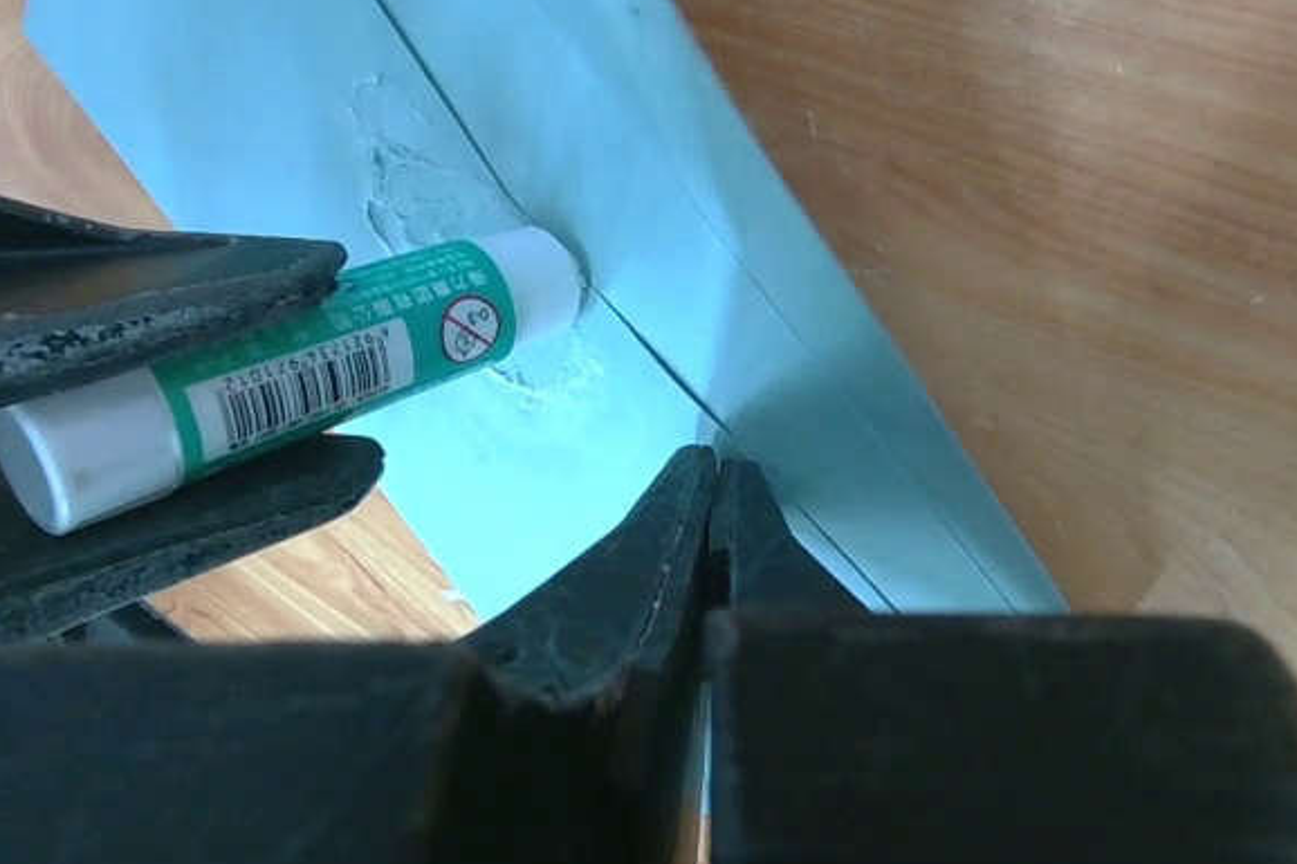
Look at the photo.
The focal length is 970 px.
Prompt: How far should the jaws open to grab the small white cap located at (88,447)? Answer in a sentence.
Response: Measured across, the small white cap located at (88,447) comes to 19 mm.

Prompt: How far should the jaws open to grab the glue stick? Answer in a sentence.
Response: Measured across, the glue stick comes to 14 mm.

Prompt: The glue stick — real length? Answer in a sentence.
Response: The actual length of the glue stick is close to 75 mm.

